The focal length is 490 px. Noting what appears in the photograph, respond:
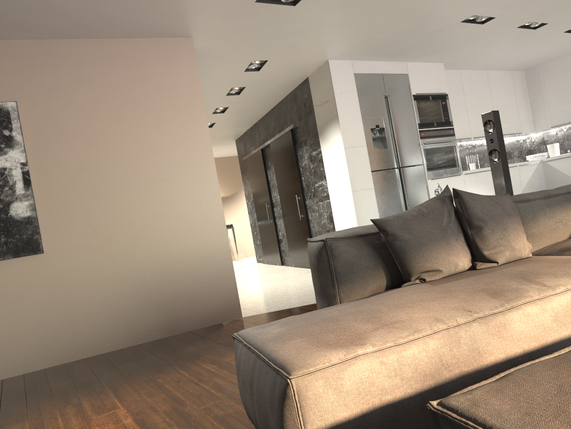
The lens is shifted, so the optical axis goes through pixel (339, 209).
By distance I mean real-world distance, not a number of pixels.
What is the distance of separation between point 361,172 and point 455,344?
14.2 ft

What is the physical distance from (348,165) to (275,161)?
7.87ft

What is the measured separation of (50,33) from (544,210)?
12.3 feet

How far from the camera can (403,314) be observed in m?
1.65

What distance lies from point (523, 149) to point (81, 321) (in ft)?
23.8

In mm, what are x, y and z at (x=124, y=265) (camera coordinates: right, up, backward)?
(-1741, -447, -3964)

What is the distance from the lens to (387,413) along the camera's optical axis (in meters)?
1.39

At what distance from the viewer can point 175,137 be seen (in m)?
4.20

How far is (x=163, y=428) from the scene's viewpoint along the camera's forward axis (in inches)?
83.1

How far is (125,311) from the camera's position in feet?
12.9

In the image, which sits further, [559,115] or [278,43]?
[559,115]

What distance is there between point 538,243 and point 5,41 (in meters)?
4.04

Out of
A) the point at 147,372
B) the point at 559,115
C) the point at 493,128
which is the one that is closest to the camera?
the point at 147,372

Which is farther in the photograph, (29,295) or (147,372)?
(29,295)

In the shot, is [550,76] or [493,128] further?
[550,76]

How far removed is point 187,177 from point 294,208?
10.5 ft

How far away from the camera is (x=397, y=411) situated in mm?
1406

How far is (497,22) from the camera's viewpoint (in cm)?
537

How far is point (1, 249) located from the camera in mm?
3604

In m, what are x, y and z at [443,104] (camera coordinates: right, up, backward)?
(1.41, 1.42, -6.65)

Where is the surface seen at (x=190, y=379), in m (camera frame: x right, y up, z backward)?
(-0.84, -0.95, -2.76)

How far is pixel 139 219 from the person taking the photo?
159 inches

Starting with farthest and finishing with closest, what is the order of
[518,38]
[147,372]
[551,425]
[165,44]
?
[518,38] → [165,44] → [147,372] → [551,425]
